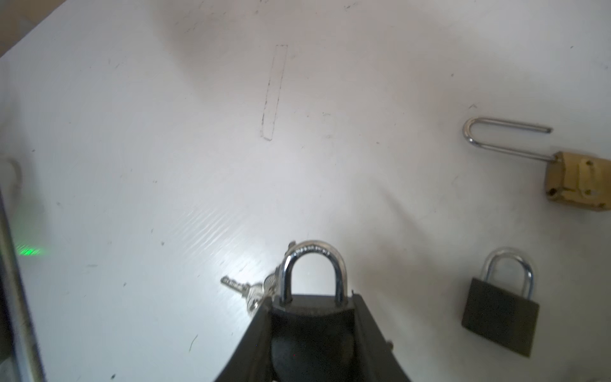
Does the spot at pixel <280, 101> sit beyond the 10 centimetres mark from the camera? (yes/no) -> yes
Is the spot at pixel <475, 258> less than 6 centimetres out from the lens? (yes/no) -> no
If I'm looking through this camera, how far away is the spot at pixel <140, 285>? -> 17.6 centimetres
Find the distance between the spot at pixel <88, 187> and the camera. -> 20.8 centimetres
